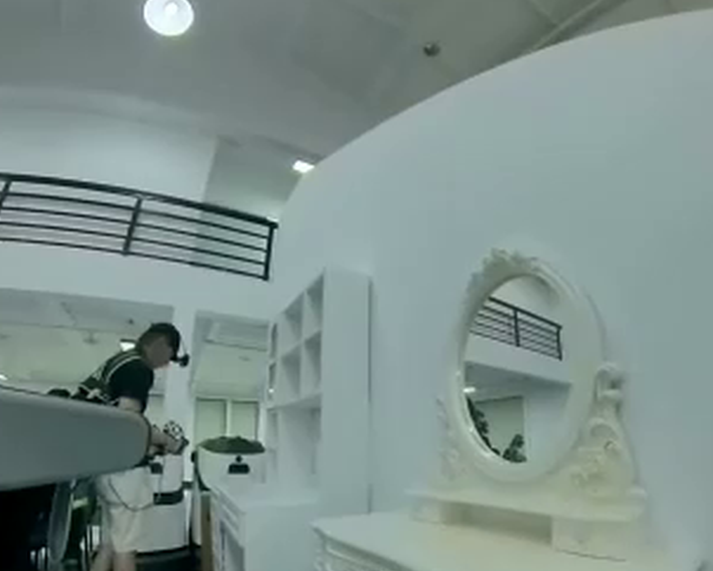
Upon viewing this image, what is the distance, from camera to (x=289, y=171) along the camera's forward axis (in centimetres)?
553.3

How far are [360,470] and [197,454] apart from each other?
1722 millimetres

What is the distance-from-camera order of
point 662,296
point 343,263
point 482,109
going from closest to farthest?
1. point 662,296
2. point 482,109
3. point 343,263

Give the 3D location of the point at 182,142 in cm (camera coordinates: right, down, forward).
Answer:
(-229.0, -200.4, 475.2)

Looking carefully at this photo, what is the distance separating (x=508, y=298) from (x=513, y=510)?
2.141 feet

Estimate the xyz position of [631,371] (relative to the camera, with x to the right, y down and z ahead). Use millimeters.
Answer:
(641, 161, 683)

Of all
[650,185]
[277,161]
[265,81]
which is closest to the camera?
[650,185]

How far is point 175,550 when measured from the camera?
2139mm

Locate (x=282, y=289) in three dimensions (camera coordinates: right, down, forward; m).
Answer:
(-0.734, 0.021, 3.594)

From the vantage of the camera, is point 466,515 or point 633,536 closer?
point 633,536

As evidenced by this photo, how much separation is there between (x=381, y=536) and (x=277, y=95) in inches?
210.28

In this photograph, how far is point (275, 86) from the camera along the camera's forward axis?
4799 mm

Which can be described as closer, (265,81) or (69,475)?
(69,475)

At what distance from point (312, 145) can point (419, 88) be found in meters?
1.730

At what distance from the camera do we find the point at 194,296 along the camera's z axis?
378.3 cm

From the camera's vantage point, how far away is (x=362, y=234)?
221.3 centimetres

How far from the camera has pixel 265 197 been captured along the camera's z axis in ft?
17.060

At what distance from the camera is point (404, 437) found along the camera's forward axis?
134.9 cm

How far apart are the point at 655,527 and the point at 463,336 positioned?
0.823 metres

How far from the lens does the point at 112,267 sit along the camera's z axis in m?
3.546

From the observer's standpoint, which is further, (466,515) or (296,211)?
(296,211)

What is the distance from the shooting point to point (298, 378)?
2.086m

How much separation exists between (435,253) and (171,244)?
341.8 centimetres
